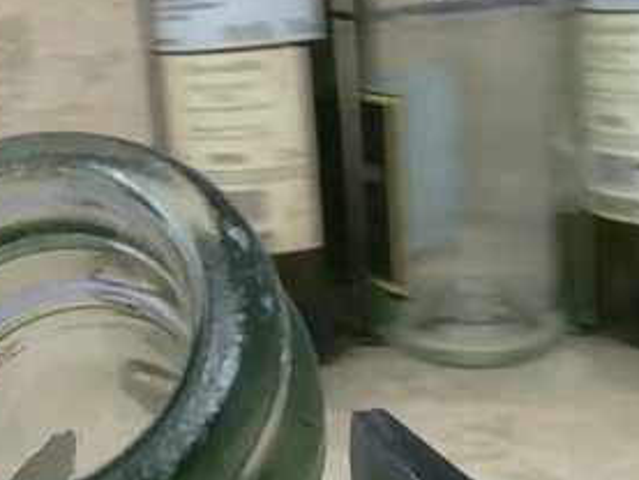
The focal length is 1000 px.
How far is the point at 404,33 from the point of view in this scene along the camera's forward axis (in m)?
0.378

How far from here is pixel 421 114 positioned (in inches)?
14.90

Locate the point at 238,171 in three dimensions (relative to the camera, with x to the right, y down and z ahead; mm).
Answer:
(-31, -26, 377)

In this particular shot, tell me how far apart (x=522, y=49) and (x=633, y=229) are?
7.8 centimetres

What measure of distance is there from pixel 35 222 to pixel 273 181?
291 mm

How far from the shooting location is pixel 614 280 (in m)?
0.395

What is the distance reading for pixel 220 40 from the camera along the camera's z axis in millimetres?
364

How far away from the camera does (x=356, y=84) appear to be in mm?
381

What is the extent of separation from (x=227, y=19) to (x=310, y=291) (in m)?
0.110

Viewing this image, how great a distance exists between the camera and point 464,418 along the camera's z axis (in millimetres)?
436

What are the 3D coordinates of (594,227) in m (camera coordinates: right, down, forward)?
(0.104, -0.005, 0.394)

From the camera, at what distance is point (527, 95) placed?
0.385m

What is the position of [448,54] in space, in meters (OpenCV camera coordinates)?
(0.048, -0.070, 0.379)

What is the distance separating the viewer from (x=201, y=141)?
1.242ft

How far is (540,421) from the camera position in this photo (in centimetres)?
43.3
